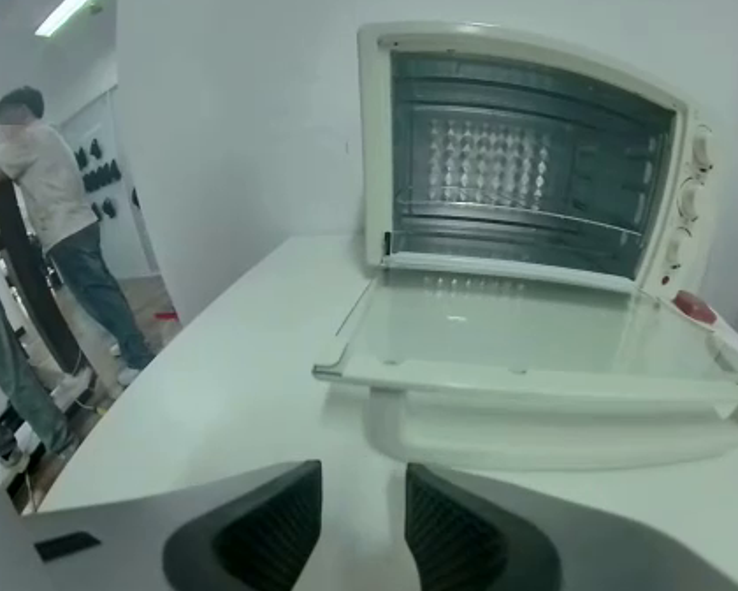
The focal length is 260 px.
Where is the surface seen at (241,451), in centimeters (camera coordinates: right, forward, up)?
(-8.0, 13.7, -9.4)

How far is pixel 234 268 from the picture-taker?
59.1cm

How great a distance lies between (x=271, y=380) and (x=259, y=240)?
0.45 metres

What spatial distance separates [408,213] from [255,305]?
12.40 inches

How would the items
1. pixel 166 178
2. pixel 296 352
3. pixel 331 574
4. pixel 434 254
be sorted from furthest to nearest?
pixel 166 178
pixel 434 254
pixel 296 352
pixel 331 574

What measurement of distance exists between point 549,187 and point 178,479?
25.33 inches

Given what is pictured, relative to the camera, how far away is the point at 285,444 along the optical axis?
0.14m

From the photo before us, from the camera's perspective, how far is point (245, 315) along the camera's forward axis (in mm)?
272

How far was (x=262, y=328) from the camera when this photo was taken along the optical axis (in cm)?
25.2

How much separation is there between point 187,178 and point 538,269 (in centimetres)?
67.9

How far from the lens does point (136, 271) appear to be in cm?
258.2

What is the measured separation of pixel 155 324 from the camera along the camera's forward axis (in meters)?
1.62

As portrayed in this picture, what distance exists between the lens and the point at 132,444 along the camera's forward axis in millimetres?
131

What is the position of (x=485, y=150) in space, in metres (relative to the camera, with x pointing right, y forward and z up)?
(0.207, 0.438, 0.266)

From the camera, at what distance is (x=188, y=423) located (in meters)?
0.15

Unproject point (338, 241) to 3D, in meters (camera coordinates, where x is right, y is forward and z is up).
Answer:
(-0.057, 0.494, 0.100)

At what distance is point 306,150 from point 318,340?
16.22 inches

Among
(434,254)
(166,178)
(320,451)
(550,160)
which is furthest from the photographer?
(166,178)

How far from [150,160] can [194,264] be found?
27.0 cm

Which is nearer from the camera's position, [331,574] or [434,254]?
[331,574]

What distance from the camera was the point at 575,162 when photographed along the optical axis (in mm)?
395

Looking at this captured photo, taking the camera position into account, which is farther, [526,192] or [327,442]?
[526,192]

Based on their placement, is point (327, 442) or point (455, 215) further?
point (455, 215)
